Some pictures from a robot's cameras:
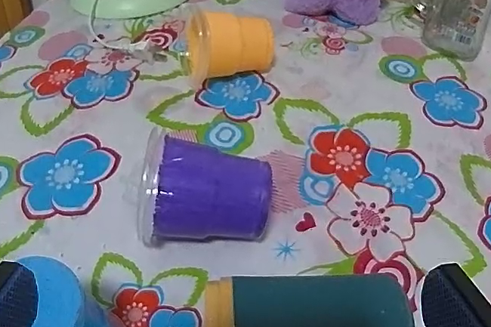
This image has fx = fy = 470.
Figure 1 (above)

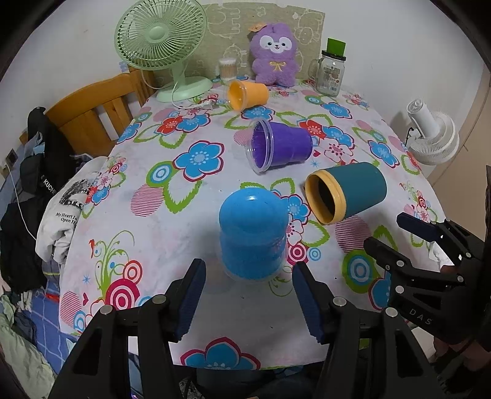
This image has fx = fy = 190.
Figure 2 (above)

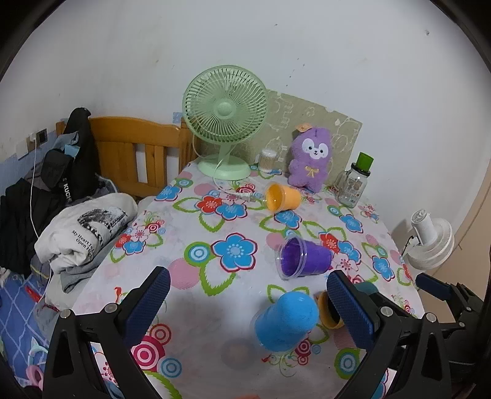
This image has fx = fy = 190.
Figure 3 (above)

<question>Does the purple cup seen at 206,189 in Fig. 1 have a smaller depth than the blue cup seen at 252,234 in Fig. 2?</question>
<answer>nope</answer>
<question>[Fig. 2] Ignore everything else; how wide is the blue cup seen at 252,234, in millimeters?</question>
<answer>48 mm</answer>
